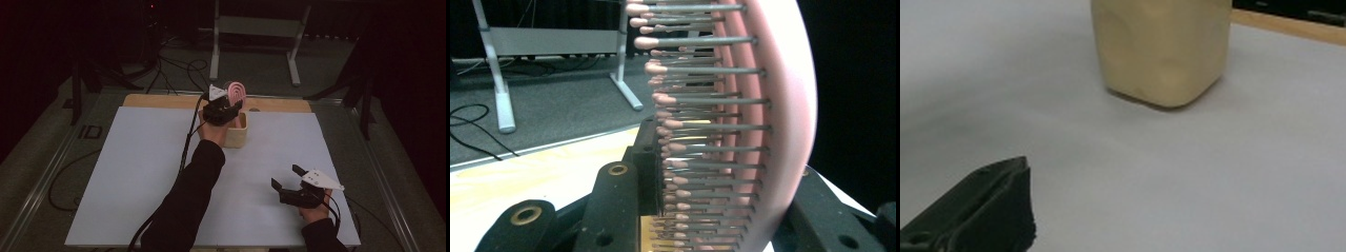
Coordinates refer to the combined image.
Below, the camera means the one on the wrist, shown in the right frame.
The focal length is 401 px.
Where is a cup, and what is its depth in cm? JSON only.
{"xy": [1161, 21], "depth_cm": 24.7}
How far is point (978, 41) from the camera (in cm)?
41.3
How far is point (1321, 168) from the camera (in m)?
0.241
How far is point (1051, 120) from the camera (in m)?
0.292
